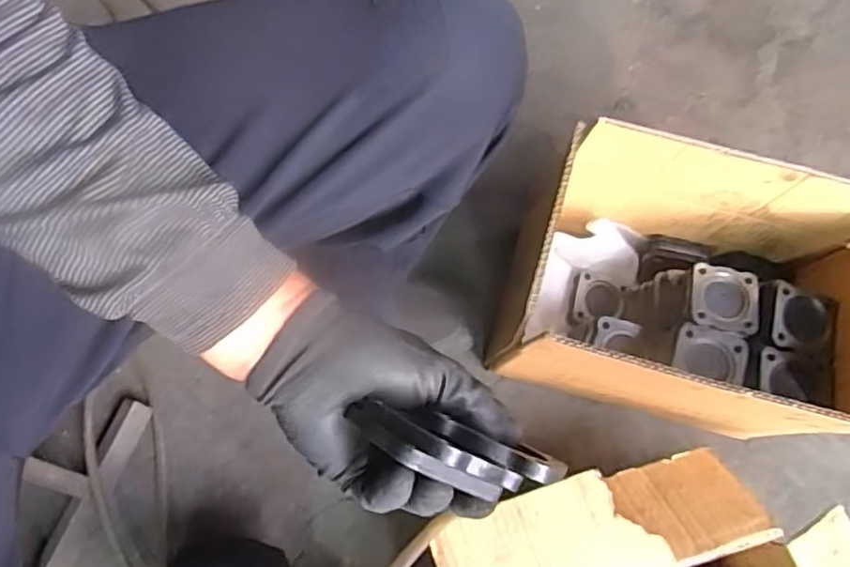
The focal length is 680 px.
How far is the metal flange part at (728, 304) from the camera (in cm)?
70.3
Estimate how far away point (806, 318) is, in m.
0.682
